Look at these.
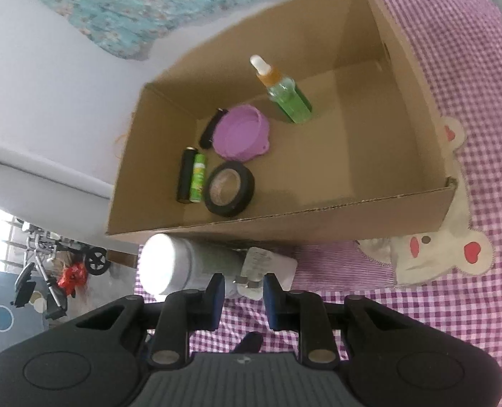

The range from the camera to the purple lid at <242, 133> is 30.7 cm.
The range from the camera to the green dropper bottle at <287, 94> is 25.1 cm.
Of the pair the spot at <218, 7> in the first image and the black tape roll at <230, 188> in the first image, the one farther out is the spot at <218, 7> in the first image.
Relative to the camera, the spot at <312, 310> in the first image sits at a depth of 8.1 cm.
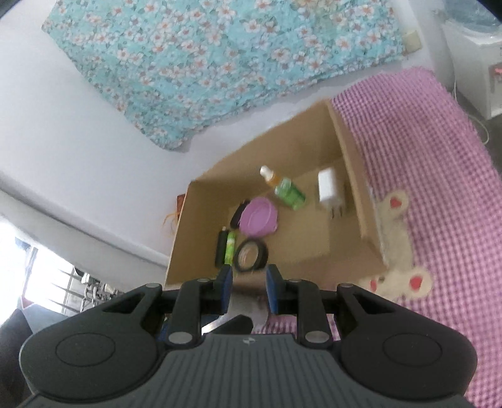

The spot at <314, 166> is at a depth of 37.5 cm.
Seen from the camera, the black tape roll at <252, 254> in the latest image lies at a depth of 37.9 cm.
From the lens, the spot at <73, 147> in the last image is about 74.7 cm away.
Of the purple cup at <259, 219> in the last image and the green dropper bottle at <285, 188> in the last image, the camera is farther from the purple cup.
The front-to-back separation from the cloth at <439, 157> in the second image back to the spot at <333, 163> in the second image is 13.2 cm.
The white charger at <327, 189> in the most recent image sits 28.9 cm from the camera.
